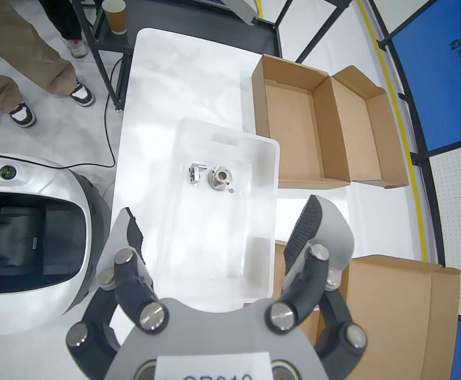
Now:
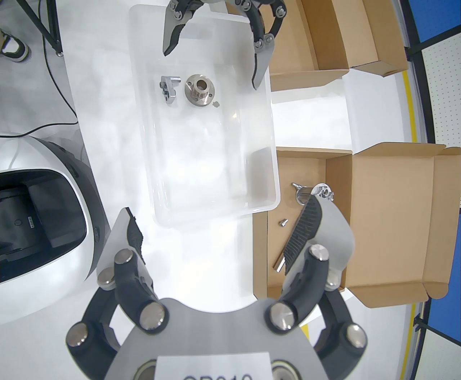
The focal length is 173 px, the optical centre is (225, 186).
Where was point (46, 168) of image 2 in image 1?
[70, 200]
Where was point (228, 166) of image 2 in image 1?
[229, 246]
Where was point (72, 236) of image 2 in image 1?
[66, 268]
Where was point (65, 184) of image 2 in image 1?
[81, 217]
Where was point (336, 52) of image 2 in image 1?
[340, 166]
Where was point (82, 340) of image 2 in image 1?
on the gripper
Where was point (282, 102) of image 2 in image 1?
[288, 198]
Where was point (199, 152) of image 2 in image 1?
[207, 228]
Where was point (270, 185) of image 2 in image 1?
[263, 279]
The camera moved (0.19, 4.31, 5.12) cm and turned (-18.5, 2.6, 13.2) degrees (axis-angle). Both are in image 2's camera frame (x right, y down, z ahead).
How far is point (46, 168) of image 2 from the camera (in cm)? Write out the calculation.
In image 1: (70, 200)
Lens distortion: too large to triangulate
Depth by eye ≈ 48.5 cm
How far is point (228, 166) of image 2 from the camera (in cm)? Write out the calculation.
In image 1: (229, 246)
Lens distortion: small
Corrected for the turn = (229, 246) rotated by (18.5, -2.6, -13.2) degrees = (228, 187)
Shift in y = 187 - 166 = 21 px
Pixels from centre = 187 - 186 = 1 px
Depth = (focal length · move down - pixels from centre · move ahead) / shift = (173 · 4.31 - 1 · 5.12) / 21 = (745.63 - 5.12) / 21 = 740.51 / 21 = 35.3 cm
